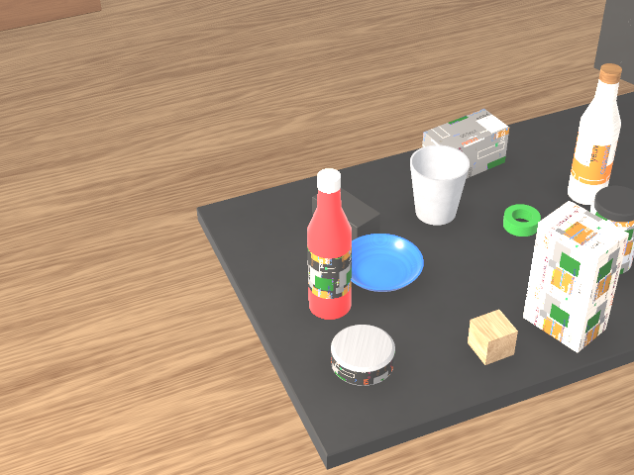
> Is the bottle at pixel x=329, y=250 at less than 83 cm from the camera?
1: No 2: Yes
1
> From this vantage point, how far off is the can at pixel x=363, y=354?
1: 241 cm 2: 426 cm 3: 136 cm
3
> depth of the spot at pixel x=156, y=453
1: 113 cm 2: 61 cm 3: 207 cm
3
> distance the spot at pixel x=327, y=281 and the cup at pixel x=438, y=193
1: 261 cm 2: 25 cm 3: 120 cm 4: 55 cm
2
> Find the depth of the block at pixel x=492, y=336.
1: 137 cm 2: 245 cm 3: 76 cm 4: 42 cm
1
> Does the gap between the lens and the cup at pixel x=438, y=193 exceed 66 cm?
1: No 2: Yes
2
